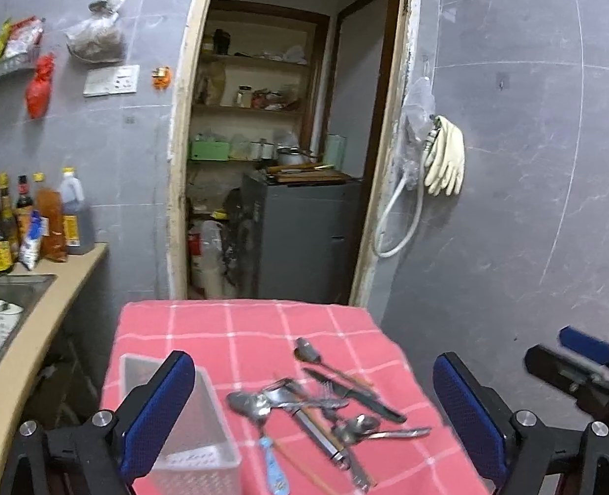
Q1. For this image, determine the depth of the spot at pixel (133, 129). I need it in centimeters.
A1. 72.9 centimeters

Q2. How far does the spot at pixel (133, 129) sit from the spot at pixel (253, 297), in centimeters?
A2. 107.1 centimeters

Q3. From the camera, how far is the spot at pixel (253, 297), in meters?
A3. 1.577 meters

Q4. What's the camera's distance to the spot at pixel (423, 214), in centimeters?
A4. 101.7 centimeters

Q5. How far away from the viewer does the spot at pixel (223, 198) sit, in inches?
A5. 84.9 inches

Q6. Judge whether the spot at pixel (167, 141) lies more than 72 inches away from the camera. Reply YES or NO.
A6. NO

